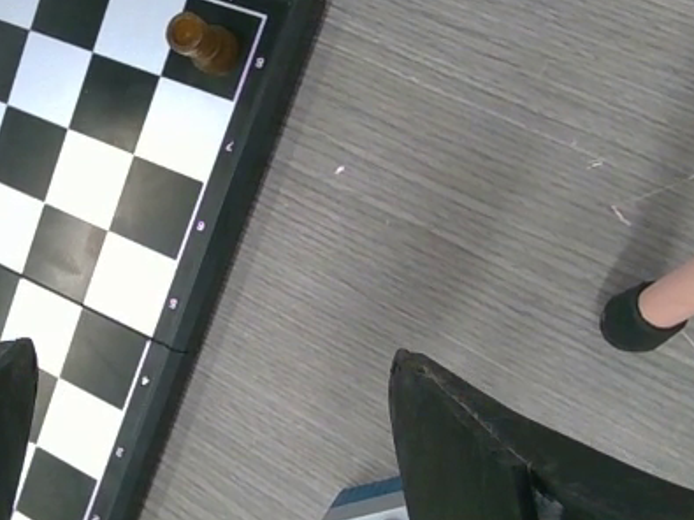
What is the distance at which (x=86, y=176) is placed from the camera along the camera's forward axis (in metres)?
0.293

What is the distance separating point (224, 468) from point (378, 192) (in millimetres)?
125

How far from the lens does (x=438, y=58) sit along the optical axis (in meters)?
0.280

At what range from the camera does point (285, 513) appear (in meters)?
0.297

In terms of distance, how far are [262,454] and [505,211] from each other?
0.425 ft

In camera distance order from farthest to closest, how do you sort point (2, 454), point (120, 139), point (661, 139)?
point (120, 139) → point (661, 139) → point (2, 454)

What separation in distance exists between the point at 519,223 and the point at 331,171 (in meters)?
0.069

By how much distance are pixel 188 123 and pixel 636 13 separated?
15.6cm

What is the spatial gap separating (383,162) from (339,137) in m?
0.019

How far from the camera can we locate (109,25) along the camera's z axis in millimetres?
289

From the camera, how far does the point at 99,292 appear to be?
11.54 inches

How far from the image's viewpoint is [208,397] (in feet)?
0.991

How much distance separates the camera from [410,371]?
0.449ft

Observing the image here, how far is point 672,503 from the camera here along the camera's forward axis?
7.9 cm

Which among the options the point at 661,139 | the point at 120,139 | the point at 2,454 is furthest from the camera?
the point at 120,139

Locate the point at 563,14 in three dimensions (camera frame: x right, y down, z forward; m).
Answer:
(0.071, -0.082, 0.272)

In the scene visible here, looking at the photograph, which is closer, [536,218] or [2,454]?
[2,454]

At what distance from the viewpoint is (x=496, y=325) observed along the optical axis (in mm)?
279

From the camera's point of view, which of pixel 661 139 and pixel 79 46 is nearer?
pixel 661 139

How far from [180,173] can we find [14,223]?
3.06 inches

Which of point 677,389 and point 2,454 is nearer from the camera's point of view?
point 2,454

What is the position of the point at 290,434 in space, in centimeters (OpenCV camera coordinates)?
(-2.2, 6.8, 29.5)

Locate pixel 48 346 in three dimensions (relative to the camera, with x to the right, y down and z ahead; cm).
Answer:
(-12.3, 3.6, 29.8)
